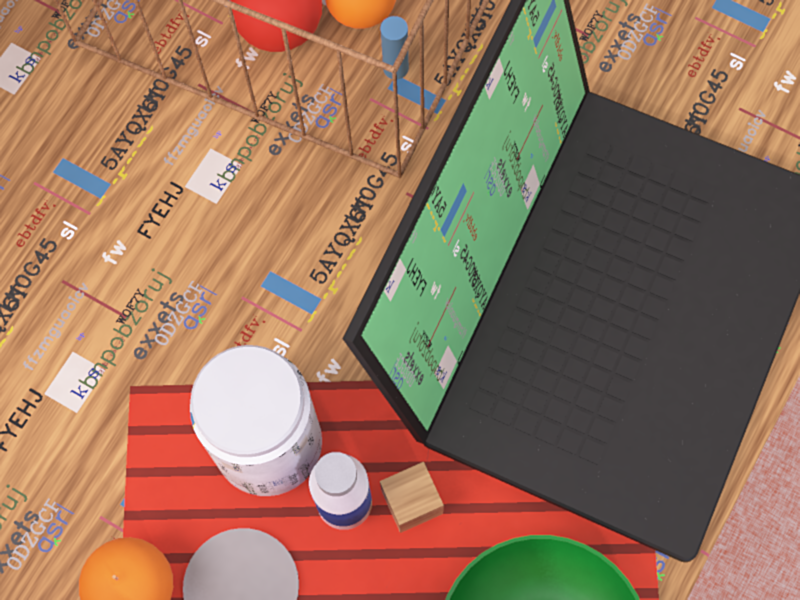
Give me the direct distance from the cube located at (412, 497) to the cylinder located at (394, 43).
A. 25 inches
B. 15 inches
B
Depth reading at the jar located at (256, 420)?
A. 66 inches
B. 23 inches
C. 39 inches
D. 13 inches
C
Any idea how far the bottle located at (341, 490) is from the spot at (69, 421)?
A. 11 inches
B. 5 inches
A
